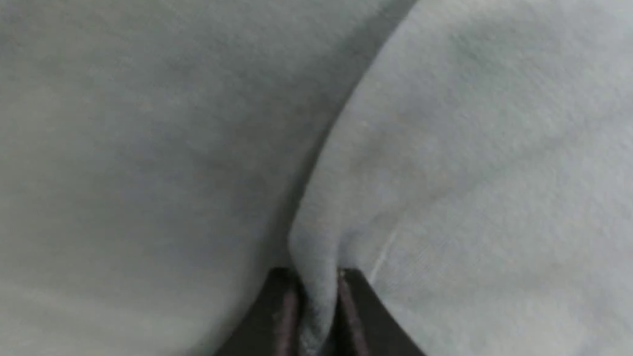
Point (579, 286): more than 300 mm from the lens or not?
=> no
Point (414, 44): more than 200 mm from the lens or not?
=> no
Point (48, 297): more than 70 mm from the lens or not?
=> yes
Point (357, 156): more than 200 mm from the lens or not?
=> no
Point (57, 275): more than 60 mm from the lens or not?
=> yes
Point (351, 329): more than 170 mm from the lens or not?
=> no
